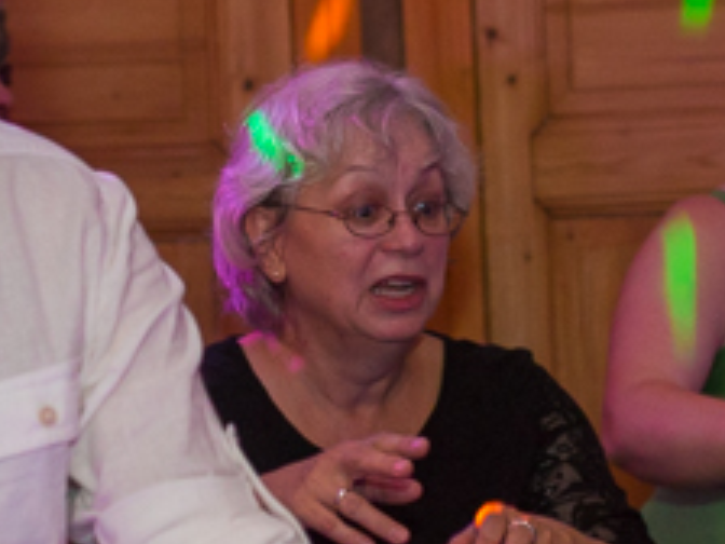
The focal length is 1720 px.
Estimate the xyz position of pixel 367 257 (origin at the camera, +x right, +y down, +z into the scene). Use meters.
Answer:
(0.01, -0.02, 2.27)

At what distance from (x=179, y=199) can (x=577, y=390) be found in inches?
34.7

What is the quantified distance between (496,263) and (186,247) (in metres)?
0.62

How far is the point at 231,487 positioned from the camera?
4.48ft

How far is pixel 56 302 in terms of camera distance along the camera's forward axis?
144 centimetres

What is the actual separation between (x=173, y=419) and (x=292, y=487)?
617mm

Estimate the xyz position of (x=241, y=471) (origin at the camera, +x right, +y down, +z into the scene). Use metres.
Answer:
(-0.10, 0.16, 1.41)

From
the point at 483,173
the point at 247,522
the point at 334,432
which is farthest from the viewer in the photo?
the point at 483,173

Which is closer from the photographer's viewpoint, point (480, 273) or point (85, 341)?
point (85, 341)

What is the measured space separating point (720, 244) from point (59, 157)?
4.55ft

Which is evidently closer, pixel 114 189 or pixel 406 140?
pixel 114 189

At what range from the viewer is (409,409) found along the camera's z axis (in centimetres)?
230

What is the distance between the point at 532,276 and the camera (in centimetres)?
342

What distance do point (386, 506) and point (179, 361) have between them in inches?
32.5

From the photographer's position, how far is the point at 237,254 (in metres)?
2.40

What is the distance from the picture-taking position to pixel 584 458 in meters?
2.22

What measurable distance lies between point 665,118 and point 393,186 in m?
1.26

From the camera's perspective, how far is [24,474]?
1391 mm

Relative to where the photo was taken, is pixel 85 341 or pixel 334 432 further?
pixel 334 432

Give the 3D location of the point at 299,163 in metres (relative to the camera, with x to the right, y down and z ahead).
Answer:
(-0.09, -0.15, 2.34)

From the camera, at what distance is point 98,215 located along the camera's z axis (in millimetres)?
1489

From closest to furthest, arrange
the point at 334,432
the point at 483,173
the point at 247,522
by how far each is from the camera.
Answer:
1. the point at 247,522
2. the point at 334,432
3. the point at 483,173

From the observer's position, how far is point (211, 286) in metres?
3.43
